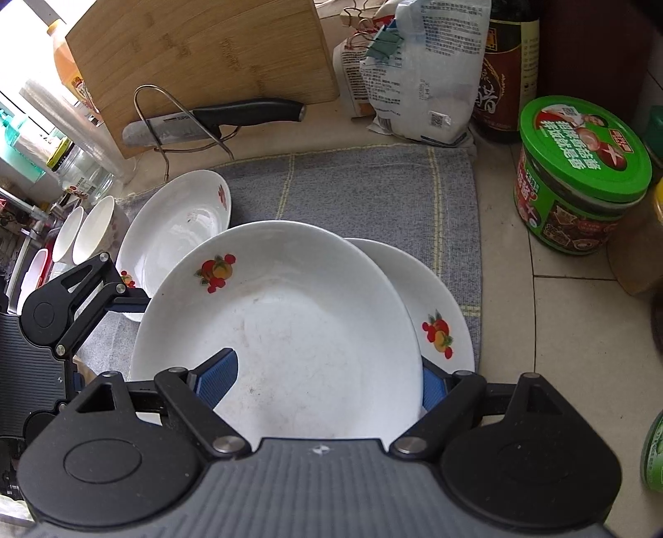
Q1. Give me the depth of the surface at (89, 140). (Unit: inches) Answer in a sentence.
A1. The depth is 14.5 in.

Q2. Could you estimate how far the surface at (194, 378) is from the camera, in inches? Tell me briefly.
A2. Roughly 3.8 in from the viewpoint.

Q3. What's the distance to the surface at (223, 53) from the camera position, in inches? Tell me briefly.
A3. About 9.3 in.

